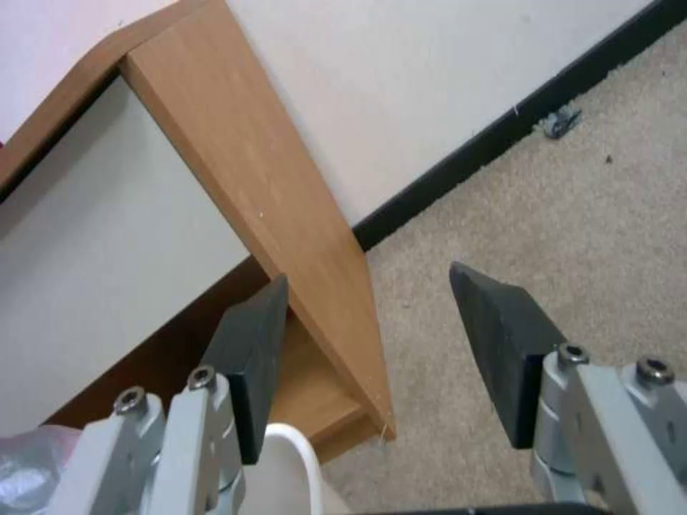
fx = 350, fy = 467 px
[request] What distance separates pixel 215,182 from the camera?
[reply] I'd say 30.9 cm.
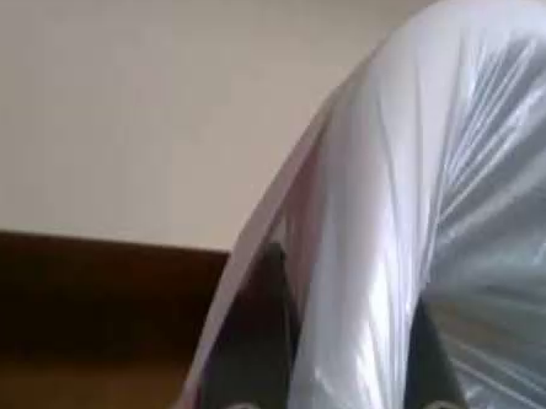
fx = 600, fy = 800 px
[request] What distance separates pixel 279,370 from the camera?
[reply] I'd say 11.2 cm.
